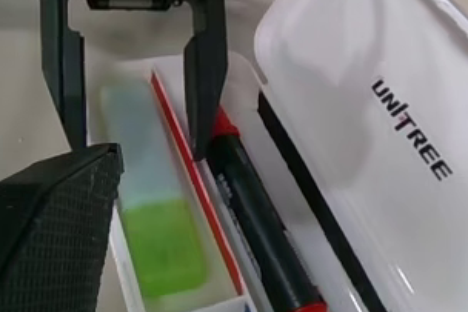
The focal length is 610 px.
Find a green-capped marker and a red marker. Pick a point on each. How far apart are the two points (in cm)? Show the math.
Green-capped marker: at (147, 208), depth ≈ 24.6 cm
Red marker: at (264, 242), depth ≈ 24.2 cm
Offset across the image ≈ 4.9 cm
Depth offset = 24.6 - 24.2 = 0.4 cm
Straight-line distance = √(offset across the image² + depth offset²) = √(4.9² + 0.4²) = 4.9 cm
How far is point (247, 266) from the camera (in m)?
0.245
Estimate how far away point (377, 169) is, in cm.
25.3
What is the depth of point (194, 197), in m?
0.264
